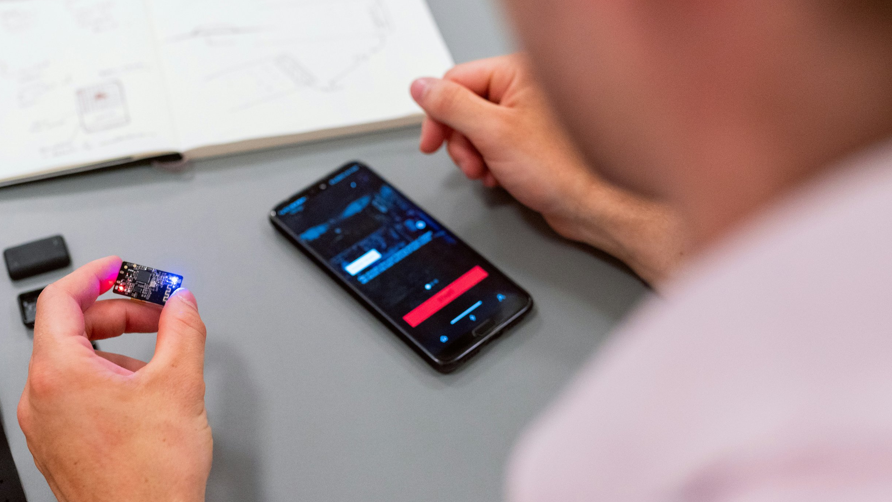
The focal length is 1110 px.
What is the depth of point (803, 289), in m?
0.345
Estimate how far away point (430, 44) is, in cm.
80.8
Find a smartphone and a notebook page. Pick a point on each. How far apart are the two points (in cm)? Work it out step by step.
Smartphone: pixel (402, 264), depth ≈ 67.7 cm
Notebook page: pixel (11, 65), depth ≈ 76.9 cm
Gap across the image ≈ 30.3 cm
Depth gap = 76.9 − 67.7 = 9.2 cm
Straight-line distance = √(gap across the image² + depth gap²) = √(30.3² + 9.2²) = 31.7 cm
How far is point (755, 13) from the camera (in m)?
0.372
